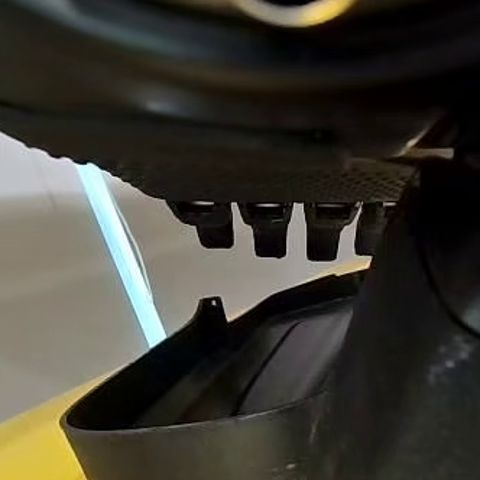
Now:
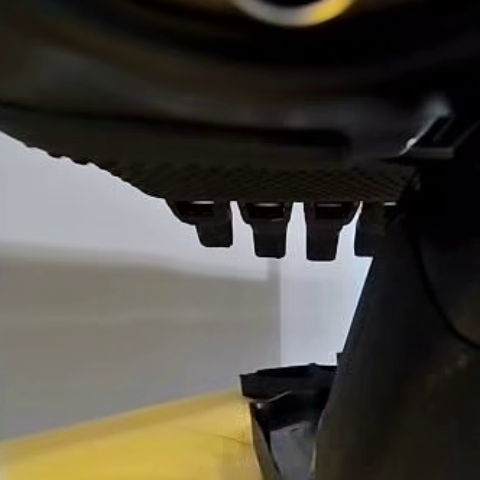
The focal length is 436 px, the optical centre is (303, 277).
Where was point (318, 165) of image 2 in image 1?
on the gripper
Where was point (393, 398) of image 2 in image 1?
on the gripper
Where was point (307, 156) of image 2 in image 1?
on the gripper
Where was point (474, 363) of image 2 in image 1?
on the gripper
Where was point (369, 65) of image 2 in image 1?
on the gripper
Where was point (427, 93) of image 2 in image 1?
on the gripper
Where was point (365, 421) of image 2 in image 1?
on the gripper
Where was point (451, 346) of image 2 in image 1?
on the gripper
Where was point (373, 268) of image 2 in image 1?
on the gripper
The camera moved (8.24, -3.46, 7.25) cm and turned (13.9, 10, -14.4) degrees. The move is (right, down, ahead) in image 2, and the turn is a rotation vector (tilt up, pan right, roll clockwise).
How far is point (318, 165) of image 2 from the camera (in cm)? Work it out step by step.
In image 1: it moves with the camera, so can't triangulate
Depth ≈ 6.7 cm
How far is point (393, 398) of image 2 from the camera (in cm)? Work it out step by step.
In image 1: it moves with the camera, so can't triangulate
Depth ≈ 7.2 cm
